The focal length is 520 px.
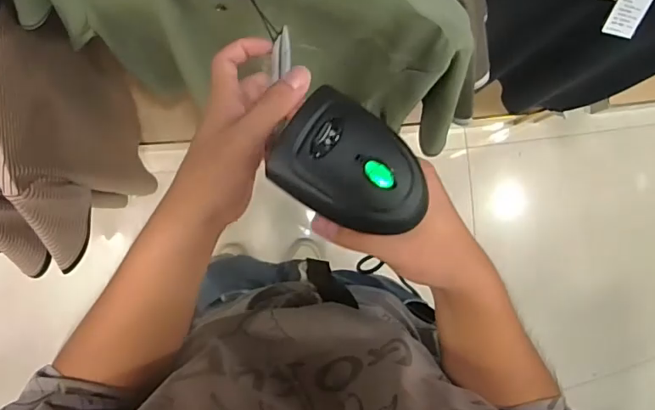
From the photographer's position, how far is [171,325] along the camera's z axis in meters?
0.37

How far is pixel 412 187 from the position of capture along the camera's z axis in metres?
0.29

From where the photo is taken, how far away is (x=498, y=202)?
5.224 ft

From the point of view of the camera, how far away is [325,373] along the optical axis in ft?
1.24

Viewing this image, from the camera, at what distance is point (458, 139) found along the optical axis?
1.53 m

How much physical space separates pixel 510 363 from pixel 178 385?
0.24 meters

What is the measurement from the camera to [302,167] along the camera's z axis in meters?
0.28

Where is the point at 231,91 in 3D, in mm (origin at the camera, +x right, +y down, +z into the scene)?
(-67, -79, 353)

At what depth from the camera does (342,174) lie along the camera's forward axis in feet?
0.91

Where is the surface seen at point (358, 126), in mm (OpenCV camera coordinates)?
(17, -42, 282)

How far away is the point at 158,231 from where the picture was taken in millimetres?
341

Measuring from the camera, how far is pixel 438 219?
32.6 cm

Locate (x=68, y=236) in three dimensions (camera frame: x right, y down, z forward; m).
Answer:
(-0.353, 0.054, 0.658)
